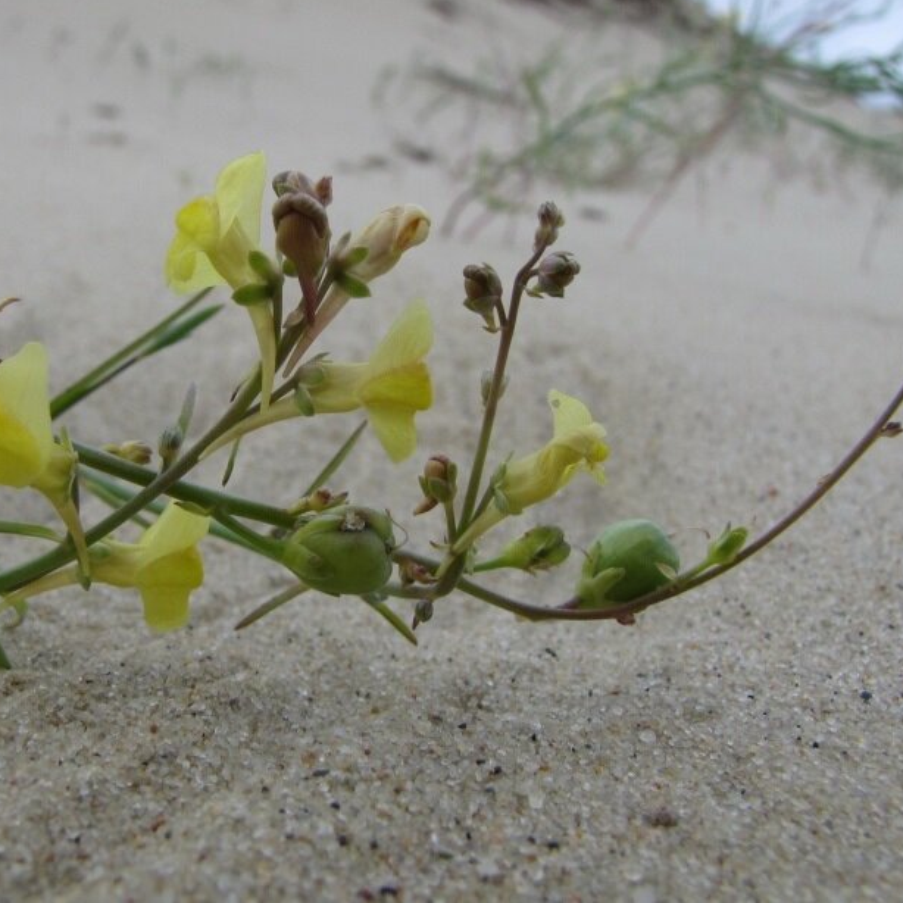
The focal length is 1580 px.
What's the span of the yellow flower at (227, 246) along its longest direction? I make the yellow flower at (227, 246) about 0.6 inches.
